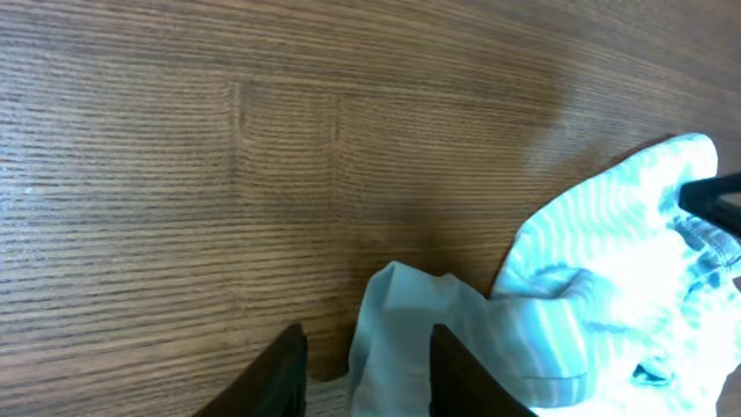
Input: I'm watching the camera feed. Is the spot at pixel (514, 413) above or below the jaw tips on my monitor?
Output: below
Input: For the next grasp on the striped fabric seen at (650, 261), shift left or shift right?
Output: right
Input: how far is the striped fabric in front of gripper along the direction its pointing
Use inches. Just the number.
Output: 4.8
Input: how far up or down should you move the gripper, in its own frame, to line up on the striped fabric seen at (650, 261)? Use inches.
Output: down by 2.3
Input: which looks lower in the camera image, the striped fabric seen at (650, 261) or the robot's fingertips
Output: the robot's fingertips
